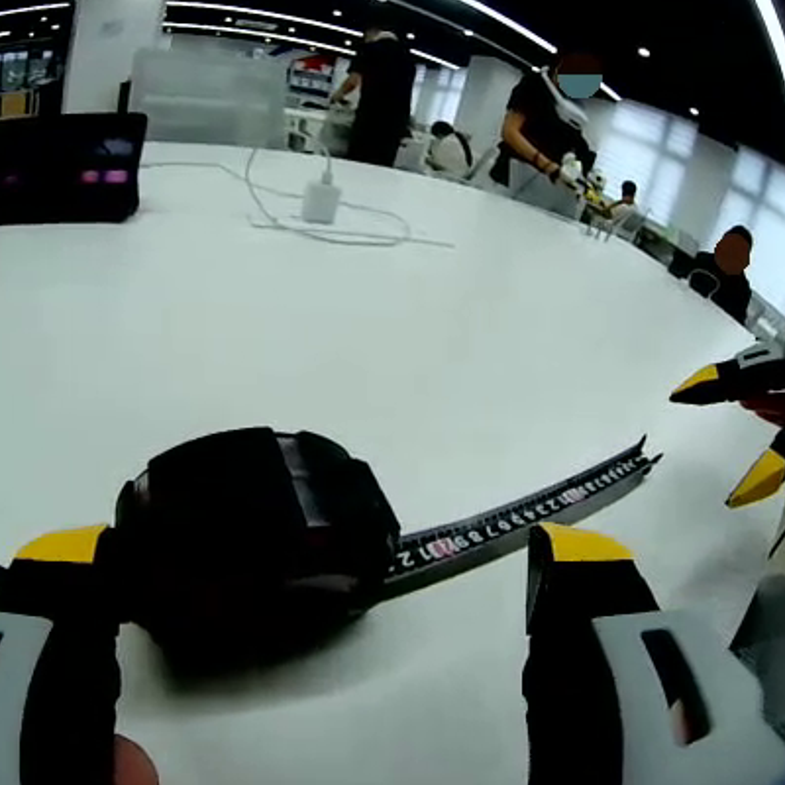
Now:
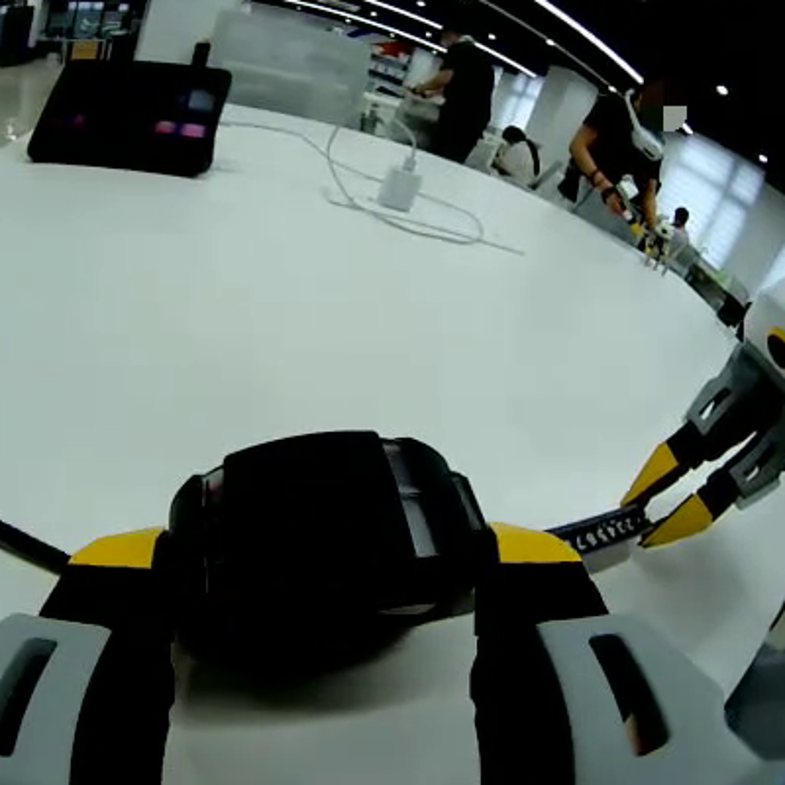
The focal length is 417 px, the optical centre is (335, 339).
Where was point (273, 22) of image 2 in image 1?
[192, 52]
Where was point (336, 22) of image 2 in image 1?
[256, 43]
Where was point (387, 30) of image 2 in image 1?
[307, 44]
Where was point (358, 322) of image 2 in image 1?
[285, 337]
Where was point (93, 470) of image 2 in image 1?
[53, 504]
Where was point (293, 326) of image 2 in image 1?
[222, 350]
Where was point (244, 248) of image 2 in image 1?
[172, 282]
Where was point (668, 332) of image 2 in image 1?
[613, 296]
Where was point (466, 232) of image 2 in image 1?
[392, 234]
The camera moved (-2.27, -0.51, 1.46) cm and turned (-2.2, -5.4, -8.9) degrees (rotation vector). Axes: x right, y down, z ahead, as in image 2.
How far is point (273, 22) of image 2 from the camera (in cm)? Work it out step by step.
In image 1: (192, 52)
Lens distortion: too large to triangulate
Depth by eye ≈ 88.5 cm
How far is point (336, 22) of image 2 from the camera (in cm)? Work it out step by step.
In image 1: (256, 43)
Lens distortion: too large to triangulate
Depth by eye ≈ 489.1 cm
